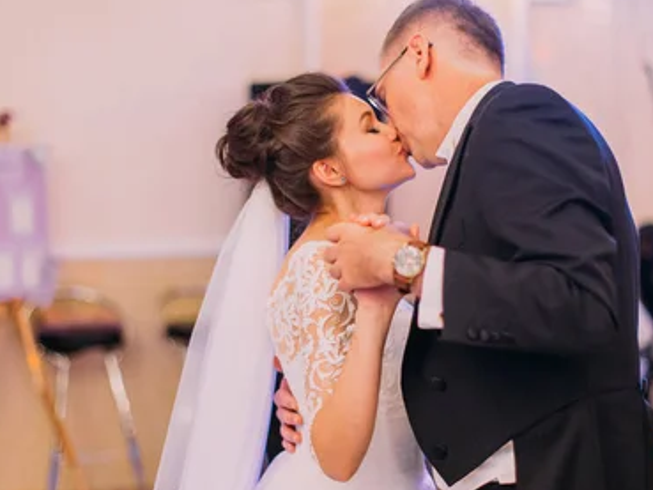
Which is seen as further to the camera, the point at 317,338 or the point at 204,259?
the point at 204,259

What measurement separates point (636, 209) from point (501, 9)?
132 centimetres

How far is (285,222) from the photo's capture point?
2.31m

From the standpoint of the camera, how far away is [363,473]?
2.08 meters

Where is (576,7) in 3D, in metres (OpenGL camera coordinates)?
(1.23, 1.17, -6.04)

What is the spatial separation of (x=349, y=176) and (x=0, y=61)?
3.47 m

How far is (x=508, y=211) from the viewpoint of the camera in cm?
159

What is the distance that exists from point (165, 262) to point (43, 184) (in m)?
0.76

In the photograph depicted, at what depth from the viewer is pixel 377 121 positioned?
2161 mm

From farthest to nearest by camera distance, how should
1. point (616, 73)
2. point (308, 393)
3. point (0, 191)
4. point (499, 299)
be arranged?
point (616, 73) > point (0, 191) > point (308, 393) > point (499, 299)

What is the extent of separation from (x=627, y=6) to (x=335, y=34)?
1.62 m

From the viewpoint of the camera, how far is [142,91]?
5354 millimetres

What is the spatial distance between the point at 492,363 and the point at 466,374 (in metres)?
0.04

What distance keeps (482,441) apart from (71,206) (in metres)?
3.87

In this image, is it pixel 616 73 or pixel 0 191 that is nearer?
pixel 0 191

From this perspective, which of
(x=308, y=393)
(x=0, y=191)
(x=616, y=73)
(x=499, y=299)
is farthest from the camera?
(x=616, y=73)

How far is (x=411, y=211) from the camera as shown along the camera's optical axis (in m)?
5.30

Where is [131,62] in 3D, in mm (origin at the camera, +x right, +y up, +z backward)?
(-842, 789, -5346)

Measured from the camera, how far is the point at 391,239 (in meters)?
1.66

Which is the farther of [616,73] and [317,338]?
[616,73]

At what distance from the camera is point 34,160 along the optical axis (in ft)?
16.0

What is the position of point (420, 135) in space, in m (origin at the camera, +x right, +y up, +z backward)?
(0.14, 0.17, -1.88)

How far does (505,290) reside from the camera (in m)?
1.53
